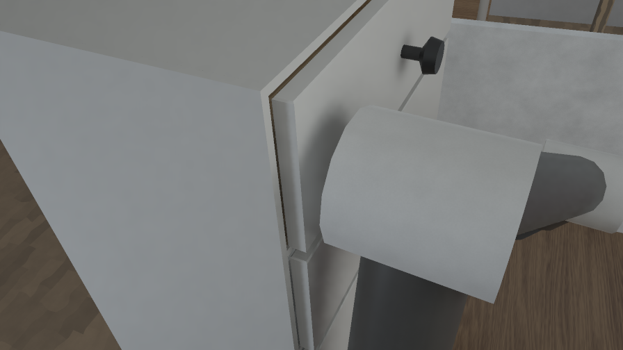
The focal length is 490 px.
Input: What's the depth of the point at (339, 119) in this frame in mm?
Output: Approx. 282 mm.
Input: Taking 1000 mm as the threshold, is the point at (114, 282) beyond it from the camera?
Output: No.
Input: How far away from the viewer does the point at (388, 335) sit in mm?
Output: Approx. 266 mm.
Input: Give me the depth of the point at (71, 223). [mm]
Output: Approx. 402 mm.
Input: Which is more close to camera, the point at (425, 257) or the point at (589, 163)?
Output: The point at (425, 257).
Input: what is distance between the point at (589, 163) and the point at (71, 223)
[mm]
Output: Approx. 472 mm.
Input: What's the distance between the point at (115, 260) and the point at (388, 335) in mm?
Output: Approx. 251 mm.
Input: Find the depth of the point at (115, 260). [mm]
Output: Approx. 409 mm.
